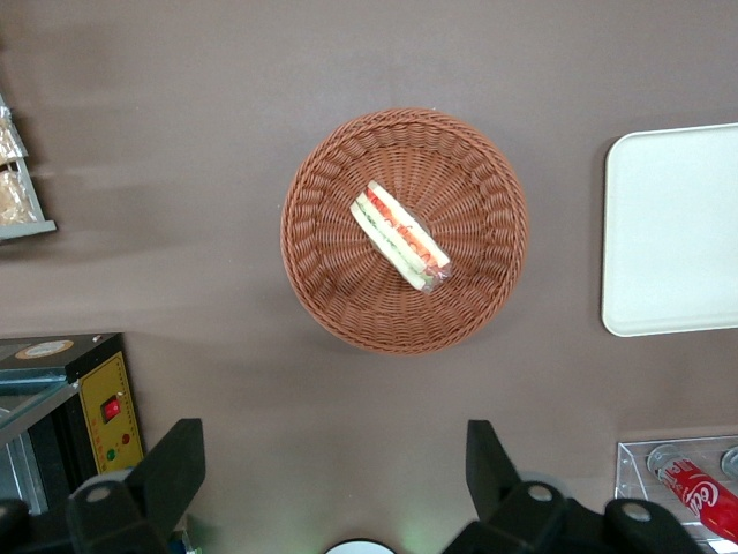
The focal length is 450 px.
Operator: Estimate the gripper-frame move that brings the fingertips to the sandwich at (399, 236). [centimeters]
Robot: The gripper should go 4.4 cm right, 4.8 cm up and 34.3 cm forward.
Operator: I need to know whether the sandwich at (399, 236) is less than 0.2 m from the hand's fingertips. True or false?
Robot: False
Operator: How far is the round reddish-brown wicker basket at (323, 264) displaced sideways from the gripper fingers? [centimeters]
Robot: That's 4.9 cm left.
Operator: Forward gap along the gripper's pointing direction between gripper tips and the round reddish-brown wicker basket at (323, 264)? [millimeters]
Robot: The round reddish-brown wicker basket at (323, 264): 426 mm.
